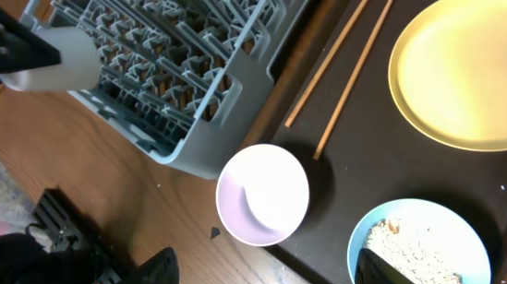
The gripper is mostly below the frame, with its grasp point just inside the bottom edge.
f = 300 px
Prompt: From the TCP, which is closer: the yellow plate located at (476, 61) or the blue bowl located at (457, 240)?
A. the blue bowl
B. the yellow plate
Response: A

